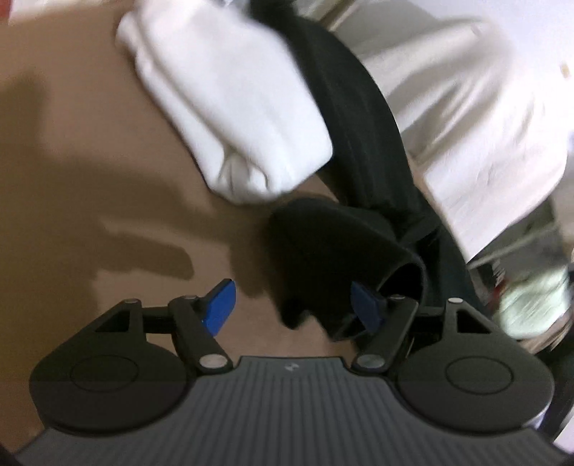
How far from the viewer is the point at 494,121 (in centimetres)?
57.9

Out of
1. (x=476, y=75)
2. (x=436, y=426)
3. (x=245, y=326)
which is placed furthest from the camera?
(x=476, y=75)

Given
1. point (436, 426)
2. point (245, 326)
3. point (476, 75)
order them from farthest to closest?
point (476, 75) → point (245, 326) → point (436, 426)

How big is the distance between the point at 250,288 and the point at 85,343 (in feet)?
0.62

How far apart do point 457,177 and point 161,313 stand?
859 millimetres

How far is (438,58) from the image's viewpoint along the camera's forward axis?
2.043 ft

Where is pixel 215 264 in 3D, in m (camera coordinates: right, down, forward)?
(-0.066, 0.034, 0.229)

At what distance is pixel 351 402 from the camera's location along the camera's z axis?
0.158 feet

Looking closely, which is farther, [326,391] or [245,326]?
[245,326]

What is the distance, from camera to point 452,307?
82mm

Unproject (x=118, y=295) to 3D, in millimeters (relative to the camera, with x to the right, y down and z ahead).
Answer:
(-126, 51, 162)

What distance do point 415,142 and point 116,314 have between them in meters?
0.87

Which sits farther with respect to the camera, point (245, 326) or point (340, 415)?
point (245, 326)

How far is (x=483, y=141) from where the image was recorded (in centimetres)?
62.2

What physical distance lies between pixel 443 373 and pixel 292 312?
0.688 feet

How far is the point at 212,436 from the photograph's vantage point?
3.8 cm

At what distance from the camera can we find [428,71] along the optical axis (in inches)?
26.17

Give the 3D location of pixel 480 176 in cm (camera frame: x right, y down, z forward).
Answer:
(60.9, -16.2, 68.0)

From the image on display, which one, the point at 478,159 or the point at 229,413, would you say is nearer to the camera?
the point at 229,413

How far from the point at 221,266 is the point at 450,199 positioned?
0.78 meters

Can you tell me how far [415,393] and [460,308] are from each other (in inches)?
1.89

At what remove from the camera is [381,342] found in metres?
0.07

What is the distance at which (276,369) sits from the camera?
6.0 cm
